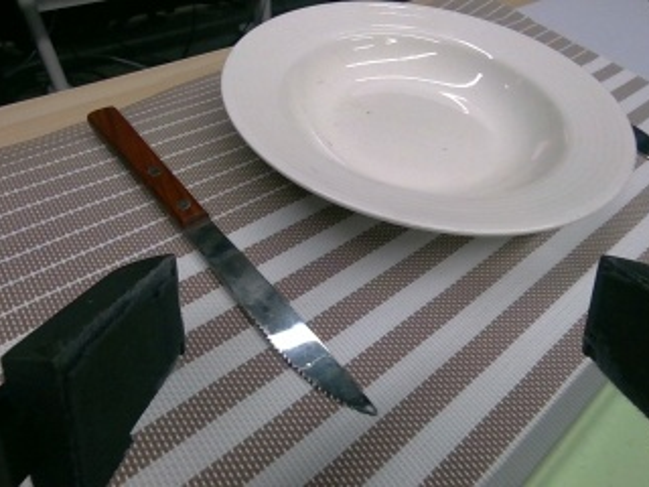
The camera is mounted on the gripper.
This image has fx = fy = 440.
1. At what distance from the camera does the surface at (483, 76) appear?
26.7 cm
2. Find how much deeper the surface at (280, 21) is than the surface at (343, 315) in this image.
8.3 cm
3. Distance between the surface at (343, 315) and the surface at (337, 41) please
17.5 cm
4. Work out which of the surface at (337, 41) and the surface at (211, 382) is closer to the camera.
the surface at (211, 382)
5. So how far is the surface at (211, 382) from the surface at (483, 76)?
23.4 cm
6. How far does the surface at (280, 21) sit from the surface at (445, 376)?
21.6 cm
